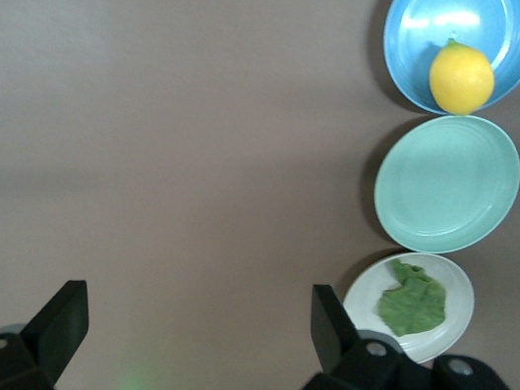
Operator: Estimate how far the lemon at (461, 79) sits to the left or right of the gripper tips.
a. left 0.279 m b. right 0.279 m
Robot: b. right 0.279 m
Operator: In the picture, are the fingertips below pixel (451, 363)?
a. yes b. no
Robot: b. no
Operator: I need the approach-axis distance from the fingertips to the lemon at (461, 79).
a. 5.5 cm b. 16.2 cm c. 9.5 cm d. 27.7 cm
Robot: d. 27.7 cm
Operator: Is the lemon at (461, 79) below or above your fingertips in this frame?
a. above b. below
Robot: a. above
